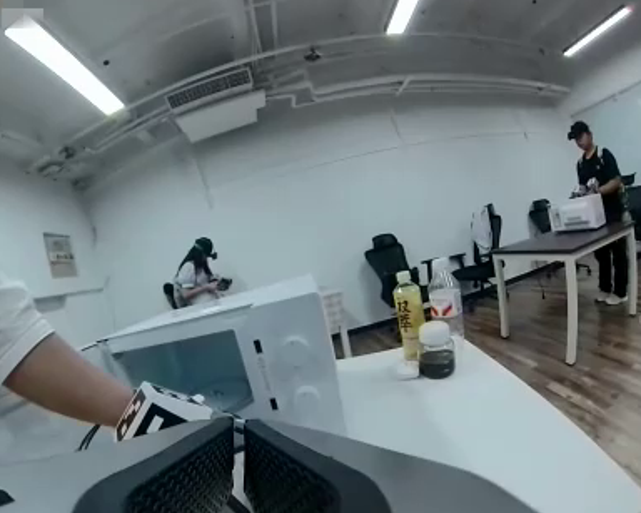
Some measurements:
camera-to-spot at (72, 241) distance:
204.2 cm
camera-to-spot at (164, 406) distance:
15.4 cm
camera-to-spot at (269, 390) distance:
35.3 cm
camera-to-spot at (267, 381) distance:
35.2 cm
camera-to-spot at (297, 289) distance:
38.5 cm
camera-to-spot at (82, 191) distance:
238.5 cm
depth reading for the spot at (236, 254):
279.6 cm
